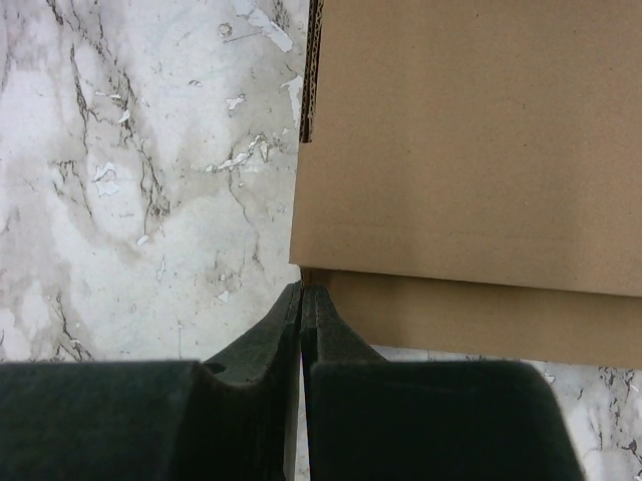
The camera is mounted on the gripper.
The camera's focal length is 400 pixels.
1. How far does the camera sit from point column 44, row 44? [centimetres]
About 17.5 cm.
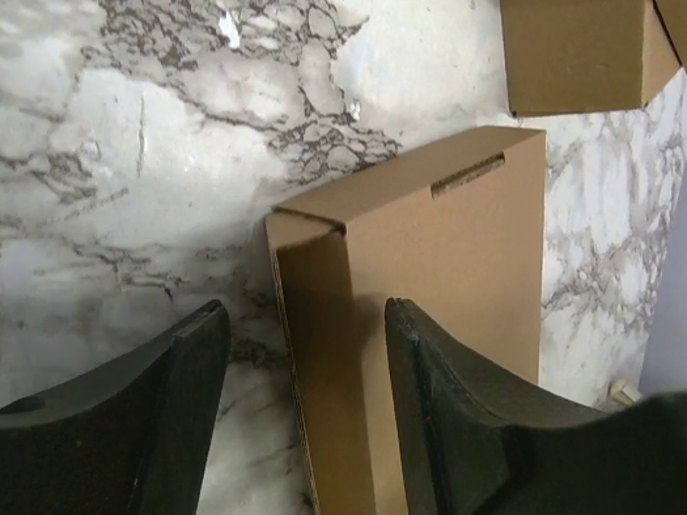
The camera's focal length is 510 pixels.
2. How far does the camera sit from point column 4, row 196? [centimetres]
About 10.5 cm.
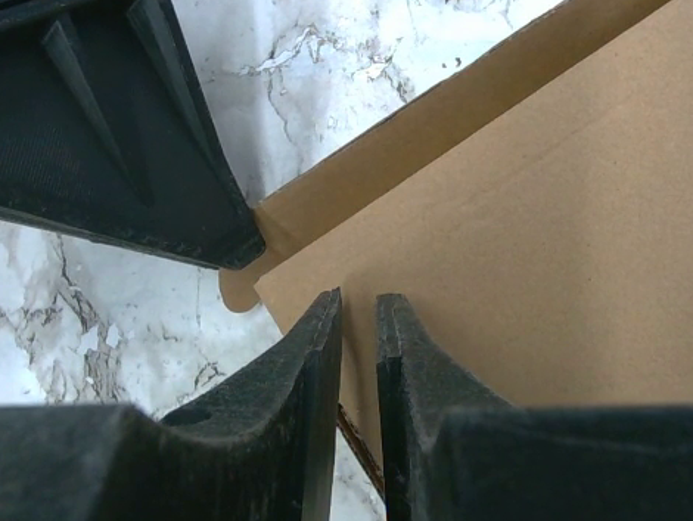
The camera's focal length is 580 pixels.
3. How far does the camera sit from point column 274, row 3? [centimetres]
About 18.8 cm.
